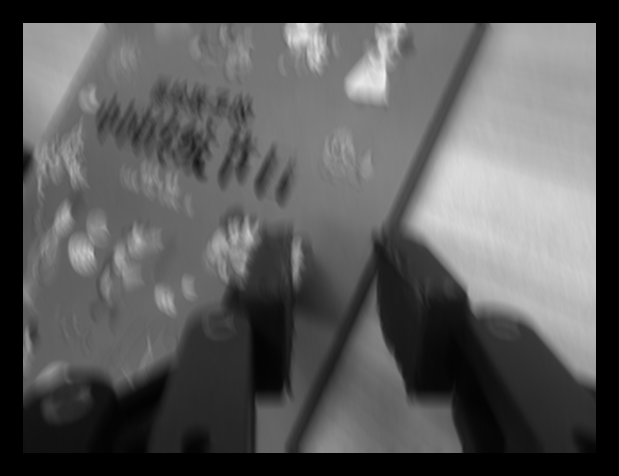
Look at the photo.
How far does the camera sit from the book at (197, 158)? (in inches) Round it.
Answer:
5 inches
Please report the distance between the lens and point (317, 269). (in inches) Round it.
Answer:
4 inches
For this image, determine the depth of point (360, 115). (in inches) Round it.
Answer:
4 inches
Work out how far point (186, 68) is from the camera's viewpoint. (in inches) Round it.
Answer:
6 inches
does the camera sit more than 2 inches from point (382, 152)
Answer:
Yes
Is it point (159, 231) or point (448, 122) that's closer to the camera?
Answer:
Point (448, 122)
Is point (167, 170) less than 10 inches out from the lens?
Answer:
Yes
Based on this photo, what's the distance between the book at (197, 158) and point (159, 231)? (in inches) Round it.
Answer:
1 inch
